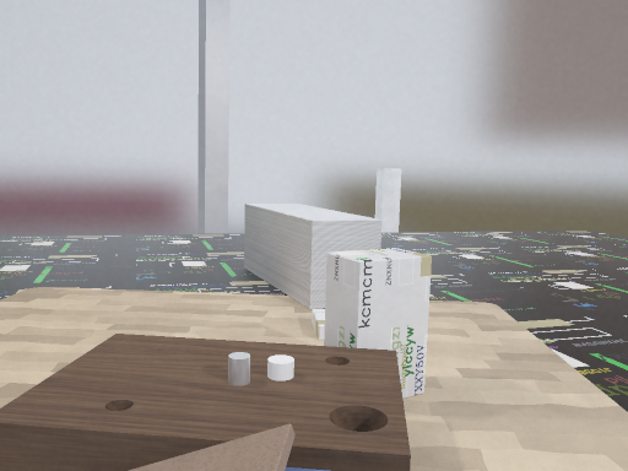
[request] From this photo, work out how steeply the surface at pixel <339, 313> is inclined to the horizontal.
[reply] About 90°.
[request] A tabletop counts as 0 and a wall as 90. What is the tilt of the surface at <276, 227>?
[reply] About 90°.
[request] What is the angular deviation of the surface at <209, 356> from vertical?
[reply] About 90°.
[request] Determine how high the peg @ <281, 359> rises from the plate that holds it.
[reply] About 8 mm.
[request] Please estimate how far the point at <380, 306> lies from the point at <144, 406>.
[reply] About 140 mm.
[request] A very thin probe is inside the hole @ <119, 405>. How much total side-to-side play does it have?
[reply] About 11 mm.
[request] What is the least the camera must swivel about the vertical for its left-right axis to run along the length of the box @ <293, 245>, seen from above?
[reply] About 67°.
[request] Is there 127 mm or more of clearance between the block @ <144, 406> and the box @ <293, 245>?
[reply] Yes.
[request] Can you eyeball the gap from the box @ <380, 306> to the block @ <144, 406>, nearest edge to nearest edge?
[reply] About 6 mm.
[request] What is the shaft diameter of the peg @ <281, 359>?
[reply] About 12 mm.
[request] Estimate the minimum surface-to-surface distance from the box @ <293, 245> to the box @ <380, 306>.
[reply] About 170 mm.
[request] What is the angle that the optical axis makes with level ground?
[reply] About 7°.
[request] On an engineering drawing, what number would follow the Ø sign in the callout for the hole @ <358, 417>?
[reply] About 23 mm.
